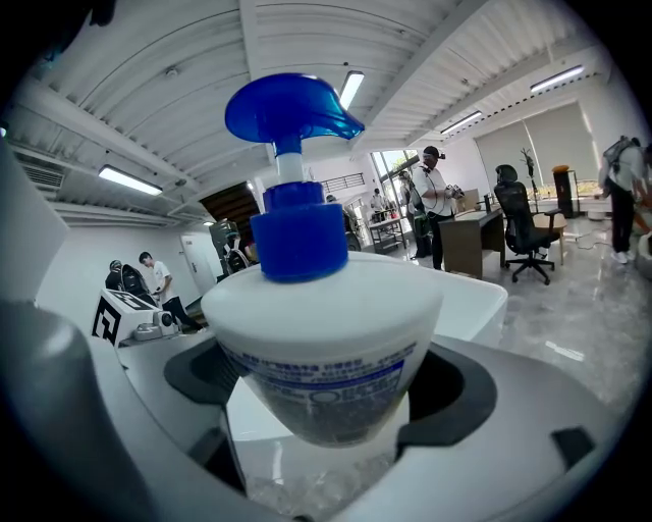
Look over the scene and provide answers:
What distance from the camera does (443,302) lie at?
2.565 feet

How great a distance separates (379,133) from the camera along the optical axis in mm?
2943

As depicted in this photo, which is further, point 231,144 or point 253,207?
point 253,207

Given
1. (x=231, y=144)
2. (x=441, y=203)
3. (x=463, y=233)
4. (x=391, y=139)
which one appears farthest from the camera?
(x=391, y=139)

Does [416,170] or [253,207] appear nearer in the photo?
[416,170]

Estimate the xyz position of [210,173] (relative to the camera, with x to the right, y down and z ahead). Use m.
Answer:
(-2.254, -1.631, 2.467)

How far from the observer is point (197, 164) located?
187.0 cm

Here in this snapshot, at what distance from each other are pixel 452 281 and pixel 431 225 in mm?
1176

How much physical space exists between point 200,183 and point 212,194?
390 mm

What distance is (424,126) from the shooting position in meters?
2.69

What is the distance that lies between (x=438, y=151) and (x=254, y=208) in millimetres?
4075

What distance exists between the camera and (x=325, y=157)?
10.473ft

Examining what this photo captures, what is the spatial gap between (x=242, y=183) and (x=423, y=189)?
363.6cm

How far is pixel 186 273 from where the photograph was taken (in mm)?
3421

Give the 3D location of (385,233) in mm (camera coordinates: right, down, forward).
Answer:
(1551, -520, 3612)

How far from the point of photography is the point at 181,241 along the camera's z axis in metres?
3.47

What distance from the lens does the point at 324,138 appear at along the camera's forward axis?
2762 mm

